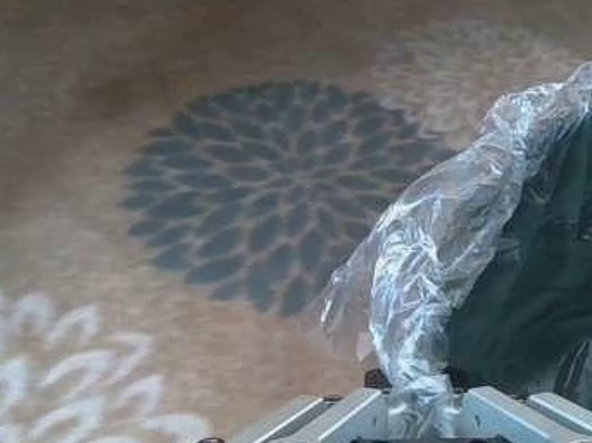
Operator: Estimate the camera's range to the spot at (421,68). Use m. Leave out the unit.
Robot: 0.93
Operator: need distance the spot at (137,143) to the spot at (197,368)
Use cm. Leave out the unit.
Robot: 30
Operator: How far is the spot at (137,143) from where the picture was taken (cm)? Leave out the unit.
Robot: 79
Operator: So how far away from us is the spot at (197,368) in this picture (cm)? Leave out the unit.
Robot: 59
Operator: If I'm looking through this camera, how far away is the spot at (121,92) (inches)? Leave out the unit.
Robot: 34
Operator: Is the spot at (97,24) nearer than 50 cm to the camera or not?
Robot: No.
